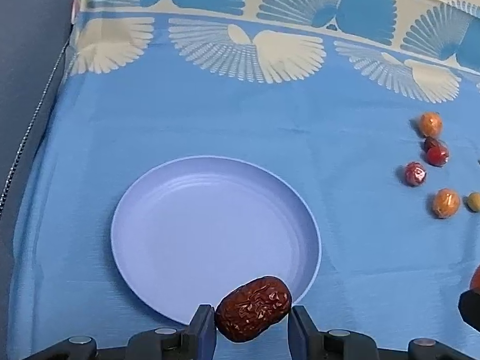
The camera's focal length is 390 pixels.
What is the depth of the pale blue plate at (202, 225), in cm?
38.0
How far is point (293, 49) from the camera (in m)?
0.633
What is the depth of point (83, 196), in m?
0.388
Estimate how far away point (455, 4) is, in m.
0.642
